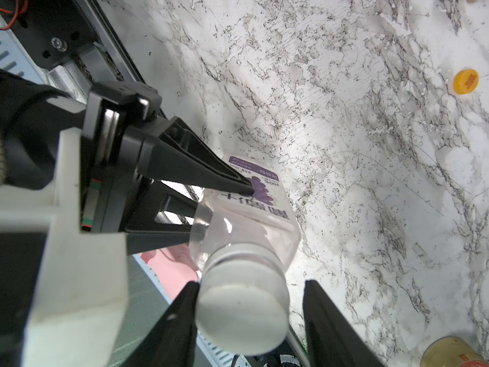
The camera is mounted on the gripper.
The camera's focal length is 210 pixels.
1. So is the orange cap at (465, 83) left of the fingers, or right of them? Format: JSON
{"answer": "right"}
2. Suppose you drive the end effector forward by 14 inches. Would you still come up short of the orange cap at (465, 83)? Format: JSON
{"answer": false}
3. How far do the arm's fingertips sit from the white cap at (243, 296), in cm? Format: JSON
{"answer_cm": 1.6}
